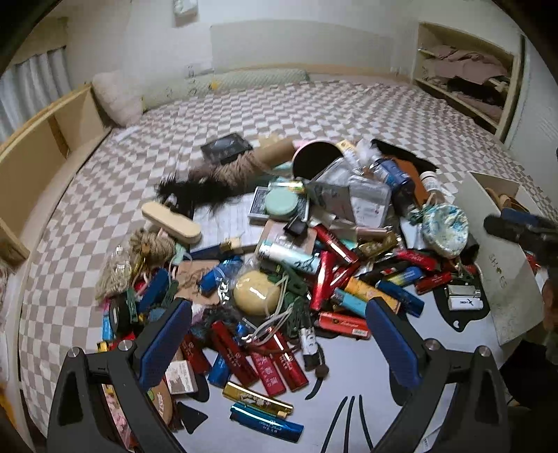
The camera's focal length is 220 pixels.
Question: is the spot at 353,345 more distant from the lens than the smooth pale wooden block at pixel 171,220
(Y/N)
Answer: N.

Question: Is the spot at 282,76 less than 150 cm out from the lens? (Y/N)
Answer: Y.

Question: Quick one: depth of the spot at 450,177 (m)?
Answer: 0.431 m from the camera.

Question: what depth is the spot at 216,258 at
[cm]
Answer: 30.1 cm or so.

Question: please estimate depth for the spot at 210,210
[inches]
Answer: I'd estimate 13.9 in.

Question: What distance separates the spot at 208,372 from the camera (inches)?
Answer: Depth: 8.2 in.

